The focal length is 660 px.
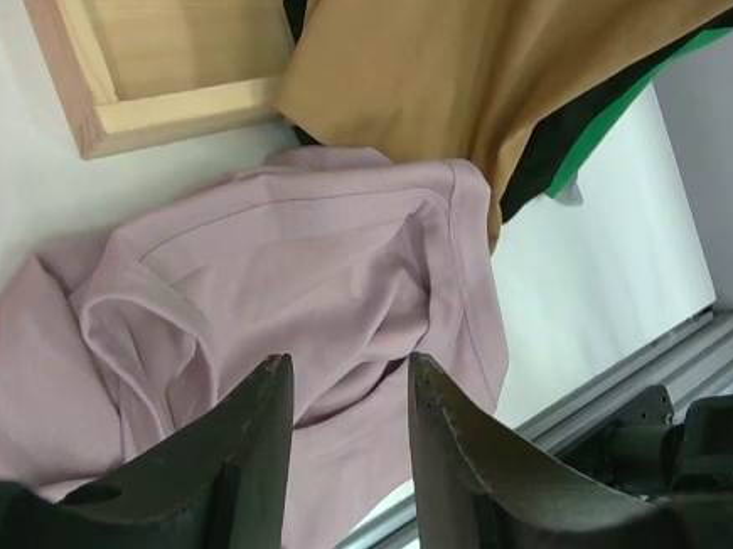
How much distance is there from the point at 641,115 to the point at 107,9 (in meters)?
0.57

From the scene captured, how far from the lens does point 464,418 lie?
0.332ft

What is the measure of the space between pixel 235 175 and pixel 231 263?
0.05 m

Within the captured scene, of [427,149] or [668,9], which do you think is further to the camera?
[427,149]

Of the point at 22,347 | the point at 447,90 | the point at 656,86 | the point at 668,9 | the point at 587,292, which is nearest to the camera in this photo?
the point at 22,347

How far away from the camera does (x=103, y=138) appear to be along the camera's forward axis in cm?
34.7

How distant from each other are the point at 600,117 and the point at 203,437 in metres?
0.54

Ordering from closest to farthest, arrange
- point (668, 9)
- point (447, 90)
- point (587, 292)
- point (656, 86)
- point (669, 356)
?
point (668, 9) → point (447, 90) → point (587, 292) → point (669, 356) → point (656, 86)

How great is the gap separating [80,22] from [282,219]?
0.496ft

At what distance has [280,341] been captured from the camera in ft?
1.37

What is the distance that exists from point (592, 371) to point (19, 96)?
515 mm

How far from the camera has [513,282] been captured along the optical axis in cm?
57.3

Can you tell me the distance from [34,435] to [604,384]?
1.633 feet

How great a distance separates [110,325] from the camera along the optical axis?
338mm

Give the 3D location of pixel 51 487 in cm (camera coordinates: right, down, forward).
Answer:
(-15.6, 10.6, 31.8)

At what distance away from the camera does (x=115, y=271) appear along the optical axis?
12.29 inches

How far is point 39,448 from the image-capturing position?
1.060ft

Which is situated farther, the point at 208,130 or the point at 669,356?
the point at 669,356

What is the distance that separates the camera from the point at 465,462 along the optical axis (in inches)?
3.31

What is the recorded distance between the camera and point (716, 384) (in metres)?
0.74

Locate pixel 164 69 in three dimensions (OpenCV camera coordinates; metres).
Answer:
(-0.128, -0.129, 0.412)

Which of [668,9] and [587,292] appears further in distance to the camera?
[587,292]

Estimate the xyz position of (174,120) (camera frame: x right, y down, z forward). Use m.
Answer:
(-0.106, -0.085, 0.361)
